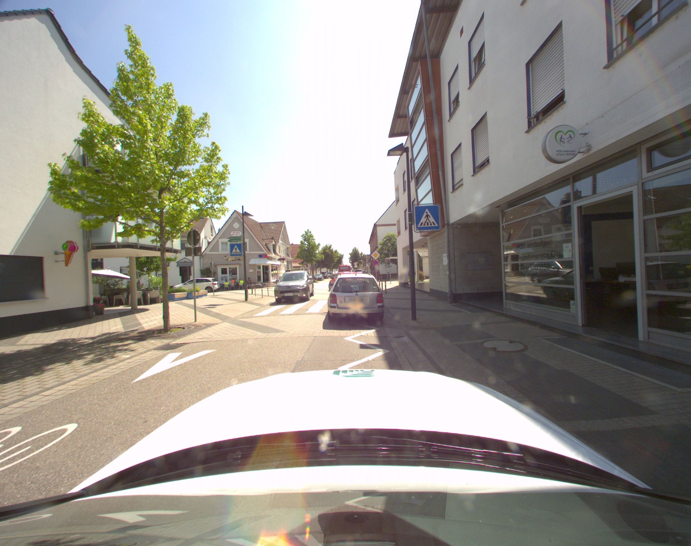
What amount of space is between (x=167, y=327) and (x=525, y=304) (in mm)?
10118

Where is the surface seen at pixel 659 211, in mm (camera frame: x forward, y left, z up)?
(3924, -4689, 893)

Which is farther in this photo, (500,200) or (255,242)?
(255,242)

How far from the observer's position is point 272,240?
33.7 meters

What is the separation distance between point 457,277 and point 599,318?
5044 millimetres

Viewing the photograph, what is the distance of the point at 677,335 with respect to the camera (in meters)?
3.61

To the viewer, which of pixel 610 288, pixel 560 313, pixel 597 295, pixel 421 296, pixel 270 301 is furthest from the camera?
pixel 270 301

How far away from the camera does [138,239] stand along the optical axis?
26.3 ft

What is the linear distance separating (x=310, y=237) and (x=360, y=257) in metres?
9.43

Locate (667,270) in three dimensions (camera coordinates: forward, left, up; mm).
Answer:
(3948, -4842, 13)

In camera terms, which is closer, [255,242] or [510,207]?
[510,207]

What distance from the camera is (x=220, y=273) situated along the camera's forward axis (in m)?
30.7

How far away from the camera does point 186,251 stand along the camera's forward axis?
9141 millimetres

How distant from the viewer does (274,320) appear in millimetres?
8511

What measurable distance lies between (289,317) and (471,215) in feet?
23.5

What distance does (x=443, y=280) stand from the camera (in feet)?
37.6

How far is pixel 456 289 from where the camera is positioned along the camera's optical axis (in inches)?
413

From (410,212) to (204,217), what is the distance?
7114 mm

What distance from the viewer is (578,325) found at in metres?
5.18

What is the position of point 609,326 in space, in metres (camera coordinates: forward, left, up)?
(4.97, -4.98, -1.04)

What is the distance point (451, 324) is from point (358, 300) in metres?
2.53

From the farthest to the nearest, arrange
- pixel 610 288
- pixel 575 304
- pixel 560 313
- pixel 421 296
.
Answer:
pixel 421 296, pixel 610 288, pixel 575 304, pixel 560 313

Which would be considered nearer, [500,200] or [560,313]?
[560,313]
